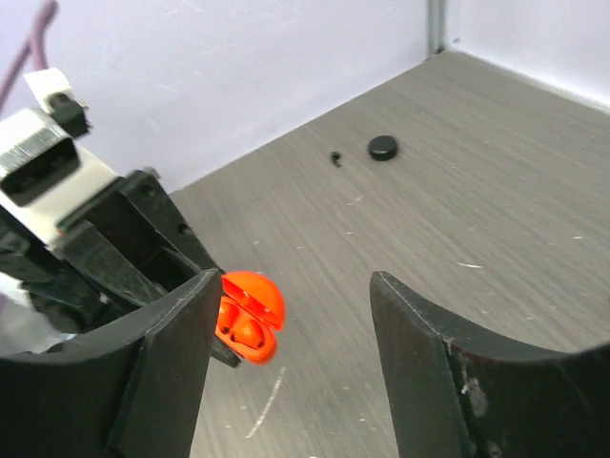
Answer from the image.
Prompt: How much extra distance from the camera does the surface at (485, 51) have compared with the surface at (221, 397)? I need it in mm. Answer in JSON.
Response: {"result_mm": 297}

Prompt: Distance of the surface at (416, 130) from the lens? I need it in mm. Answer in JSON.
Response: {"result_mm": 624}

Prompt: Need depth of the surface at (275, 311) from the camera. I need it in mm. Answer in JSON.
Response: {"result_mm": 200}

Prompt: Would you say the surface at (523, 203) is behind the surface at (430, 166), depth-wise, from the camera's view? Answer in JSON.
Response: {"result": false}

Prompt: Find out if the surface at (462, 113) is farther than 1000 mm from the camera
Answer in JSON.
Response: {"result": false}

